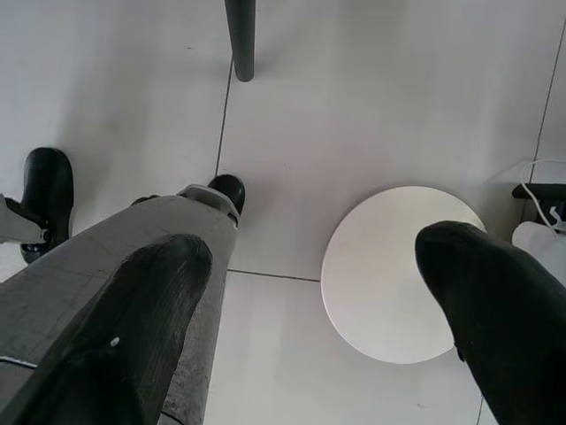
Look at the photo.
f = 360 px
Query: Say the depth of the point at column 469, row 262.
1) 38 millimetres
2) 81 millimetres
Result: 2
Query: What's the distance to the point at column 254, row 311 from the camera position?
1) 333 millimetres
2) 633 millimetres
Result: 2
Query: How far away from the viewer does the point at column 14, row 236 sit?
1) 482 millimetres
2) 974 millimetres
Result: 1
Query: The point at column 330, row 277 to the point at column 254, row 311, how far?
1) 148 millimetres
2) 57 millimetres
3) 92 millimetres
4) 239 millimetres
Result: 1
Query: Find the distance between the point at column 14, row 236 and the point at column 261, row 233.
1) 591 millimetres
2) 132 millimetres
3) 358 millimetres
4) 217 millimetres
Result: 3
